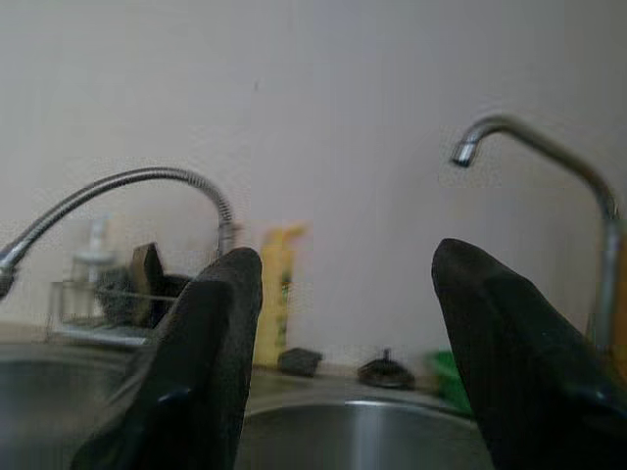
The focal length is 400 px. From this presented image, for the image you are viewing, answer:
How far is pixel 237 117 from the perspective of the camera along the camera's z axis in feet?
1.961

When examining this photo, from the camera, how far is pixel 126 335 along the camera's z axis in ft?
1.774

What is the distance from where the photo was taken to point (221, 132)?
1.967 feet

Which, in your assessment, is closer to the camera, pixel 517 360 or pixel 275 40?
pixel 517 360

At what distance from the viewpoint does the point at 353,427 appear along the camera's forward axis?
0.458m

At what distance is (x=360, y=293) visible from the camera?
0.567 m

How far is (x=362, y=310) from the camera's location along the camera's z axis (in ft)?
1.858

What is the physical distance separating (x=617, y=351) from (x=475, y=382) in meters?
0.499

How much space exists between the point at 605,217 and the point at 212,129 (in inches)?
20.77

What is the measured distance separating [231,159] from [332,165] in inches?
6.01

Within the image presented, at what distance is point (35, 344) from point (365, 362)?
1.553ft

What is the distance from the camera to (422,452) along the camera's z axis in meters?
0.445

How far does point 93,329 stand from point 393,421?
423 millimetres

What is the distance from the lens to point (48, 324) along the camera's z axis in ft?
2.051

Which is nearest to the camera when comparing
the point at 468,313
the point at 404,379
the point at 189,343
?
the point at 189,343

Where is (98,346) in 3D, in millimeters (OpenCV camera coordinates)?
(-301, 161, 551)

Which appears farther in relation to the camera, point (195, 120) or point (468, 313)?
point (195, 120)

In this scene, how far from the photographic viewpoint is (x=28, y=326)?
24.75 inches

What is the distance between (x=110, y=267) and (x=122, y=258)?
0.024 m

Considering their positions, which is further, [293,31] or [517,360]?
[293,31]

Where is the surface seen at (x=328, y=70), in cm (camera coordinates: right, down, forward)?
(2.2, -23.6, 58.2)

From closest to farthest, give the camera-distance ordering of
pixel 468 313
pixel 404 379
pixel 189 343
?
pixel 189 343 → pixel 468 313 → pixel 404 379

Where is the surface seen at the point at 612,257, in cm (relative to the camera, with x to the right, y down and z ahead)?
(33.3, 2.9, 43.8)
